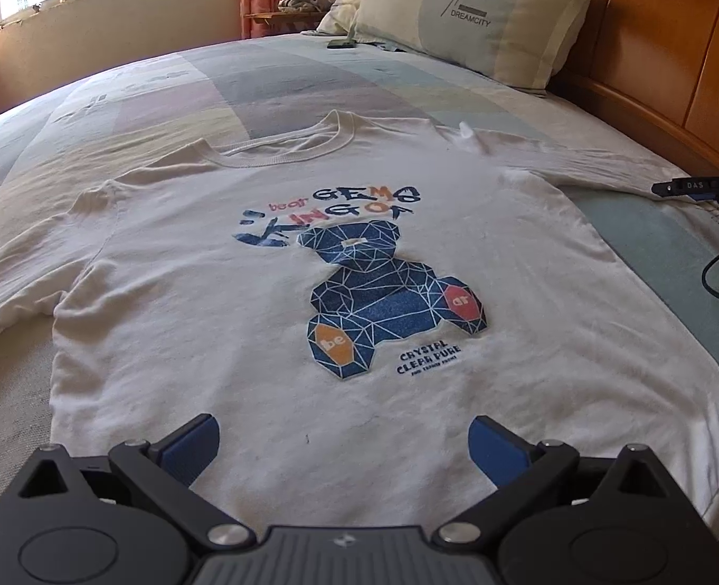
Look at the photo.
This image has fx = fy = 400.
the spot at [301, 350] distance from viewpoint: 0.195 m
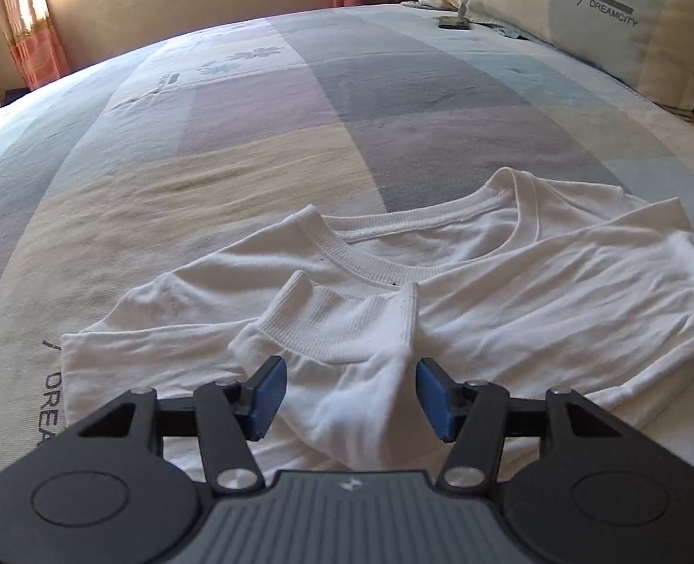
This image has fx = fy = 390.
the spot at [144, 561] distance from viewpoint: 0.039 m
